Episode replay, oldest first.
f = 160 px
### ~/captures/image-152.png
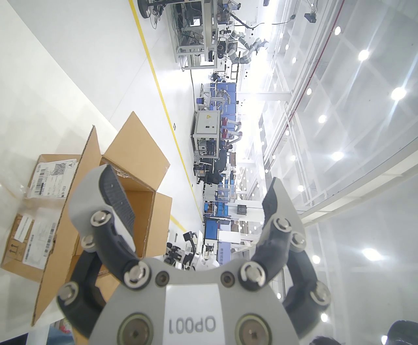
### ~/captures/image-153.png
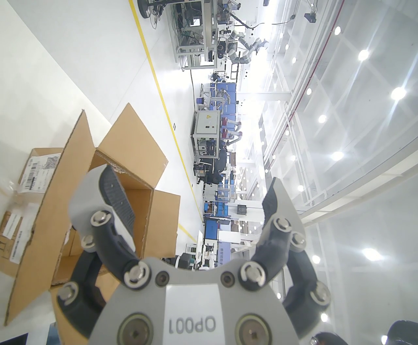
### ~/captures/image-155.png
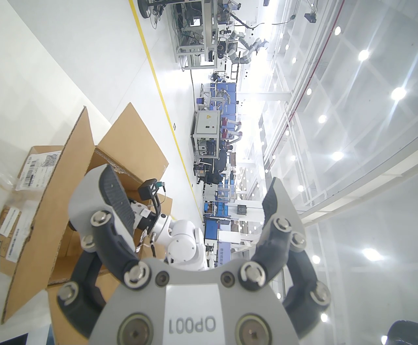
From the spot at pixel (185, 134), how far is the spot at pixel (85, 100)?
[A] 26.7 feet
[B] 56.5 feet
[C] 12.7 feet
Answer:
[C]
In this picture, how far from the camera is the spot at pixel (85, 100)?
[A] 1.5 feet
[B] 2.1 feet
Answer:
[A]
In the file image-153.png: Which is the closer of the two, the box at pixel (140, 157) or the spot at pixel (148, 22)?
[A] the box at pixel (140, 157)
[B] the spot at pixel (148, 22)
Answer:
[A]
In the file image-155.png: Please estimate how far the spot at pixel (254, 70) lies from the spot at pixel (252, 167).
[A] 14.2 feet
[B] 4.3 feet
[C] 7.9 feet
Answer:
[A]
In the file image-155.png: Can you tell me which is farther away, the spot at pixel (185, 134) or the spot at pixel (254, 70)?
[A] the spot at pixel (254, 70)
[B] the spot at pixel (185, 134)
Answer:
[A]
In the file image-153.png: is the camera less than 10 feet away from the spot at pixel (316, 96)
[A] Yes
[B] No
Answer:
[B]
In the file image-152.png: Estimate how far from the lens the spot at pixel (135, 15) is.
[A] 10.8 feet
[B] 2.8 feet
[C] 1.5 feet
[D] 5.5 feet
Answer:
[D]
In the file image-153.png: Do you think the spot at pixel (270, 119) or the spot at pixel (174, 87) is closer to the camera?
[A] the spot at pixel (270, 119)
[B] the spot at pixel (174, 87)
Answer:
[B]
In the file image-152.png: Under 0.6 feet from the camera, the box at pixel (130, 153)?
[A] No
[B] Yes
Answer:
[A]
